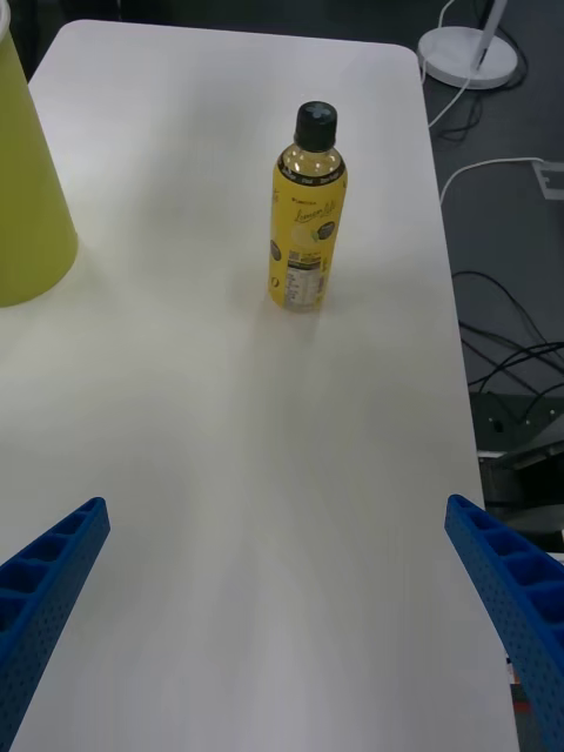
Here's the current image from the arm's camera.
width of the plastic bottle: 5.7 cm
